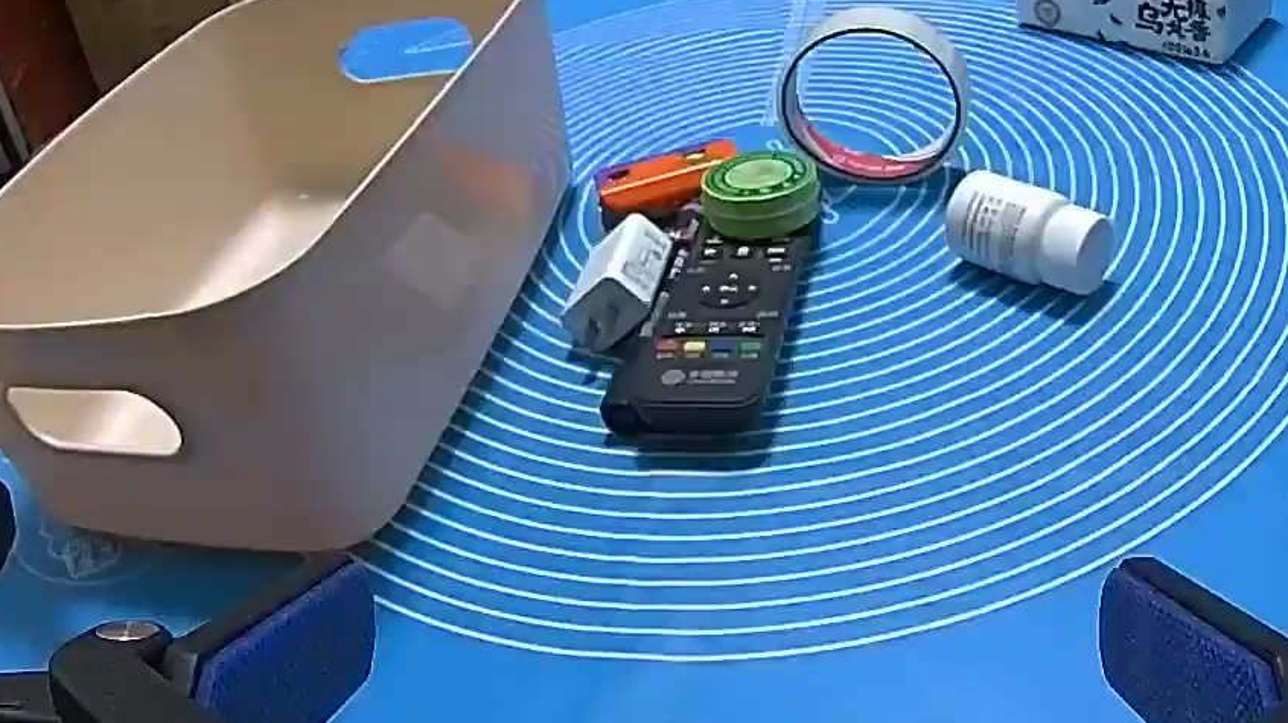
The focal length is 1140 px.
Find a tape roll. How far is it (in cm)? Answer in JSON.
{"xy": [876, 107], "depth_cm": 59.7}
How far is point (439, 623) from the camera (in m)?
0.35
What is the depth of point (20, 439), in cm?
35.0
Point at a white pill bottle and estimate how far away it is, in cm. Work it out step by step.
Pixel: (1028, 229)
Edge pixels: (946, 207), (1112, 262)
Size in pixels = sqrt((1112 - 946)^2 + (262 - 207)^2) = 175 px
Real size: about 6.9 cm
Distance = focal length * real size / size in pixels = 1140 * 6.9 / 175 = 44.9 cm
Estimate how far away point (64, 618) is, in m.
0.36
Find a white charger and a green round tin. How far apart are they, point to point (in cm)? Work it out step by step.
White charger: pixel (614, 282), depth: about 43.3 cm
Green round tin: pixel (761, 198), depth: about 45.9 cm
Offset in the image plane: about 6.6 cm
Depth offset = 45.9 - 43.3 = 2.6 cm
Total distance = sqrt(offset in the image plane^2 + depth offset^2) = sqrt(6.6^2 + 2.6^2) = 7.1 cm
